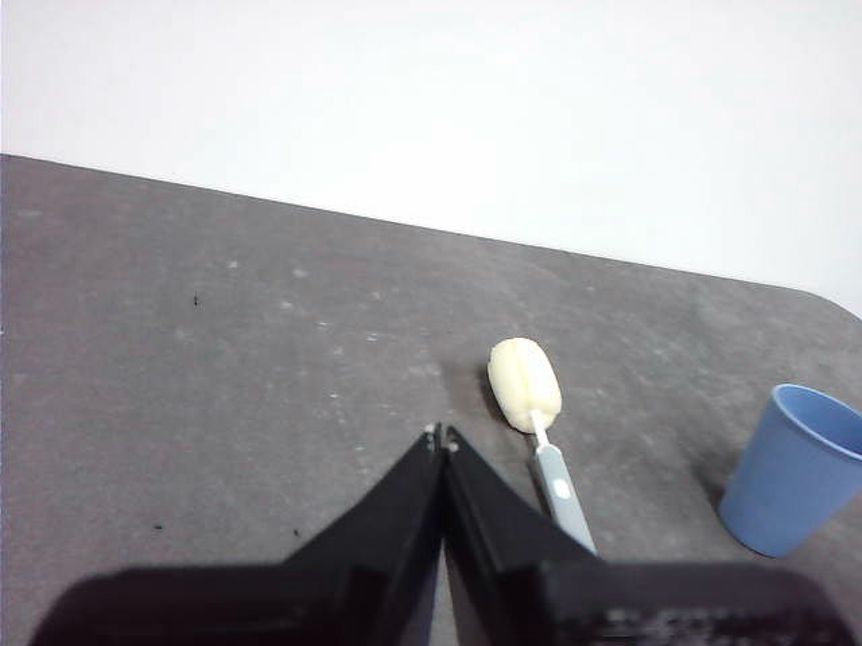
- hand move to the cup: 23.9 centimeters to the right, then 16.5 centimeters down, then 24.0 centimeters forward.
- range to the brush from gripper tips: 35.5 centimeters.
